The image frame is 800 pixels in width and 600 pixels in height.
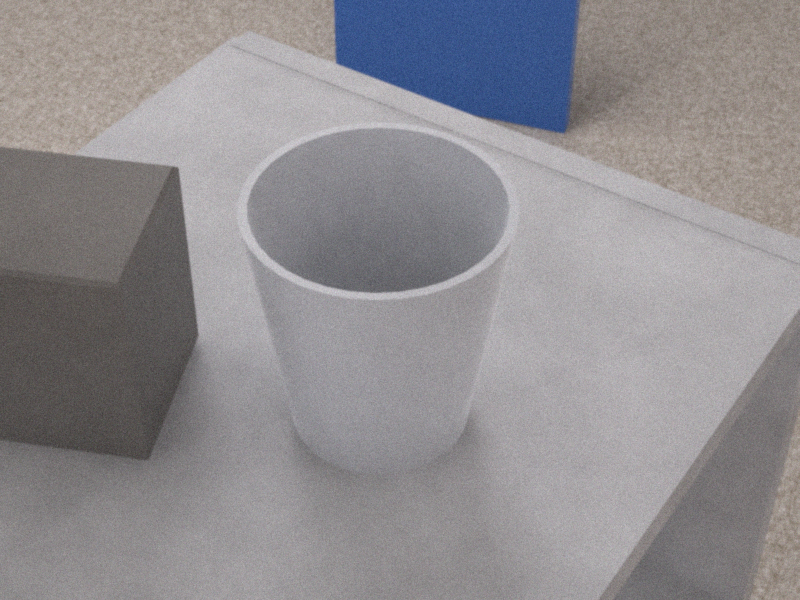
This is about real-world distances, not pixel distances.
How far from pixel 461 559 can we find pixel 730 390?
0.120 meters

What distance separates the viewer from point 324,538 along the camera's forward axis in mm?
482

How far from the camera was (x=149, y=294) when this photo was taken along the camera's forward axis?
482mm

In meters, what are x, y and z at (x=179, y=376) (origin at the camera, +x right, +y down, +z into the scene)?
(-0.076, 0.026, 0.529)

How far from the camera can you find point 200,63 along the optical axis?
679mm

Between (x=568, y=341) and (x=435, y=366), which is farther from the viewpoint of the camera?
(x=568, y=341)

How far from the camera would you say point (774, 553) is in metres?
2.074

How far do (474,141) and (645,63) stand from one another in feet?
7.843

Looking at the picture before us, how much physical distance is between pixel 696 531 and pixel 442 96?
2170mm

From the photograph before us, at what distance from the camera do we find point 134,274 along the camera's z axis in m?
0.464

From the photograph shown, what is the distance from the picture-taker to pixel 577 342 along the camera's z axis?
54.8 centimetres

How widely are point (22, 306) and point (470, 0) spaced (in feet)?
7.450

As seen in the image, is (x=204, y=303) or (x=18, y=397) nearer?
(x=18, y=397)

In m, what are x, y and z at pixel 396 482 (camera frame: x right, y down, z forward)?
(-0.001, 0.059, 0.499)

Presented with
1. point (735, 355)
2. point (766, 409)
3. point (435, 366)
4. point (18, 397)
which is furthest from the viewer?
point (766, 409)

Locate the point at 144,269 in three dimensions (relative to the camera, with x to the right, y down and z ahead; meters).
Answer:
(-0.079, -0.009, 0.474)

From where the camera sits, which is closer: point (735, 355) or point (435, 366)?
point (435, 366)

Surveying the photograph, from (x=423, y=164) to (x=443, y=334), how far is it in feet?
0.232

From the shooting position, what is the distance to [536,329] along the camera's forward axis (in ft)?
1.813

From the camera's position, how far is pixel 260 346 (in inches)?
21.49

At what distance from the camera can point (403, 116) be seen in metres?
0.650

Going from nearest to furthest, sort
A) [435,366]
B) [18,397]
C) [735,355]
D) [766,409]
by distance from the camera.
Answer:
[435,366] < [18,397] < [735,355] < [766,409]

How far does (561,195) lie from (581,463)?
5.60 inches
